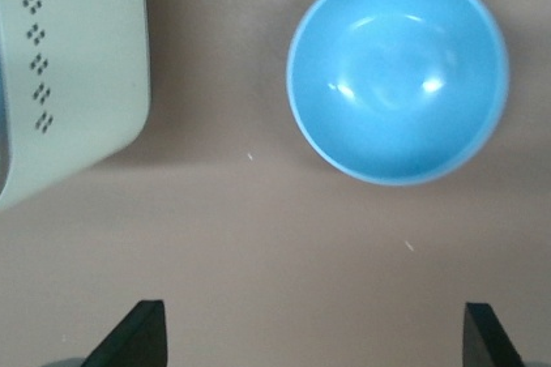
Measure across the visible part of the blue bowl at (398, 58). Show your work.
Actual size ≈ 13.5 cm
Opposite edges: (287, 75), (507, 75)
Apparent size = 507 - 287 = 220 px
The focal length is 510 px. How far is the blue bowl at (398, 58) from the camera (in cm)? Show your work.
Distance = focal length * actual size / apparent size = 510 * 13.5 / 220 = 31.3 cm
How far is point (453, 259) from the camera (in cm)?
38.2
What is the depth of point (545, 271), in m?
0.38
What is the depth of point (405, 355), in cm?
40.1
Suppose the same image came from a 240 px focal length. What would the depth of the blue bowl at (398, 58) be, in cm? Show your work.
Distance = focal length * actual size / apparent size = 240 * 13.5 / 220 = 14.7 cm
